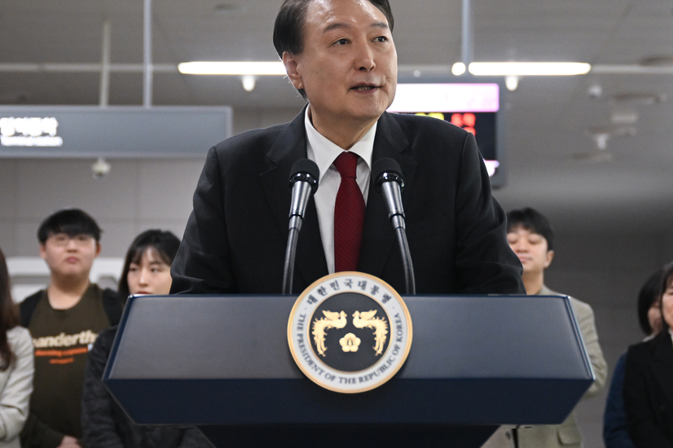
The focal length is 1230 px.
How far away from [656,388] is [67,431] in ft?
6.74

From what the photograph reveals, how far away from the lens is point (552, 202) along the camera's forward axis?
53.1 feet

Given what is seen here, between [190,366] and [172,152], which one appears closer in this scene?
[190,366]

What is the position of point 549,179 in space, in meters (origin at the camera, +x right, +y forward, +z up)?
(2.50, 14.43, 0.52)

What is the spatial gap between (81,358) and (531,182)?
10.7 meters

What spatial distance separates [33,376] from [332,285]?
336cm

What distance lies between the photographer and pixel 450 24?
27.7 feet

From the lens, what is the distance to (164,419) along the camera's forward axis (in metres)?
1.22

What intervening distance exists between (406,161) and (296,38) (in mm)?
234

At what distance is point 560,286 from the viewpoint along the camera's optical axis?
19.6 meters

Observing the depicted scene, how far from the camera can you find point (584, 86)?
32.9 feet

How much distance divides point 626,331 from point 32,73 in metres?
12.4

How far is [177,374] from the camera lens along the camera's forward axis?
120 cm

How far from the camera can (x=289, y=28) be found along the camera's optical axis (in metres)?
1.73

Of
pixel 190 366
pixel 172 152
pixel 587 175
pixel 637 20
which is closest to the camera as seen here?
pixel 190 366

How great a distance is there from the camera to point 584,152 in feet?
41.8

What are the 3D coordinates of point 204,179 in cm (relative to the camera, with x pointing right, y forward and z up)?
(-19, 173, 6)

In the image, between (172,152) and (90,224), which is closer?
(90,224)

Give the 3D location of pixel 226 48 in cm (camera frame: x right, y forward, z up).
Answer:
(-81, 901, 128)

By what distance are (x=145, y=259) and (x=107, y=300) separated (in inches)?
20.4

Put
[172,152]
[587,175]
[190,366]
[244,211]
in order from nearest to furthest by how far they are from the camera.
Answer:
1. [190,366]
2. [244,211]
3. [172,152]
4. [587,175]

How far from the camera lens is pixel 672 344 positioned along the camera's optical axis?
4211mm

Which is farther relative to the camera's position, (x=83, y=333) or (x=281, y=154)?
(x=83, y=333)
